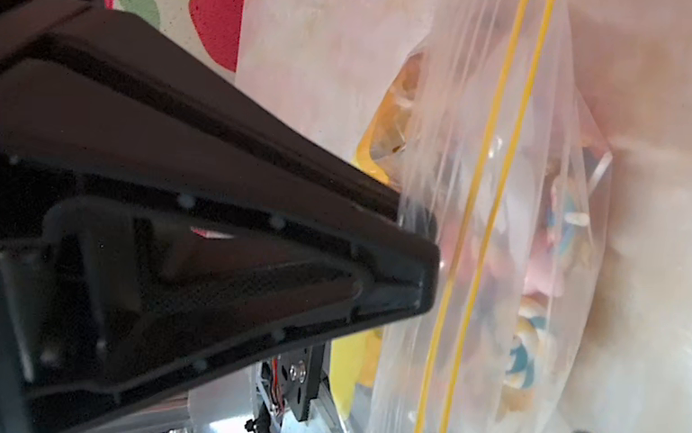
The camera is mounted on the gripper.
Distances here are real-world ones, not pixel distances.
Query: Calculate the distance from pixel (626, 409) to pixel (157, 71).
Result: about 16.8 centimetres
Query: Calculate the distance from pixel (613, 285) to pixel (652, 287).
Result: about 1.7 centimetres
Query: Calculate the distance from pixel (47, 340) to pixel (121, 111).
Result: about 3.7 centimetres
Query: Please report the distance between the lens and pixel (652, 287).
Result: about 18.1 centimetres
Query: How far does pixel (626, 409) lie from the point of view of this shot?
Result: about 19.3 centimetres
